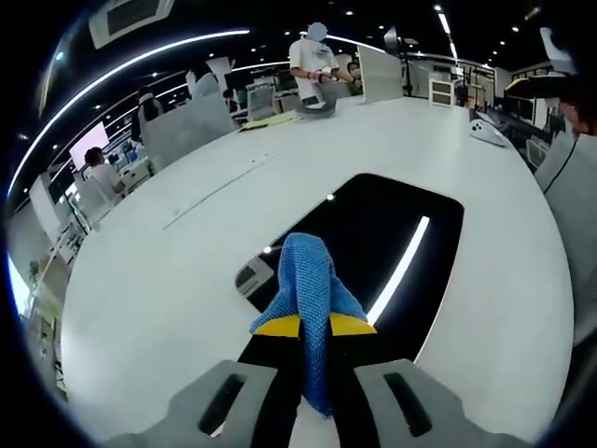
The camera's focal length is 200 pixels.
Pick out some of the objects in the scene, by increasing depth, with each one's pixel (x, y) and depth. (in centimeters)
1. black glossy tablet: [395, 244]; 16.8 cm
2. yellow cloth: [289, 116]; 84.0 cm
3. computer monitor: [284, 80]; 452.9 cm

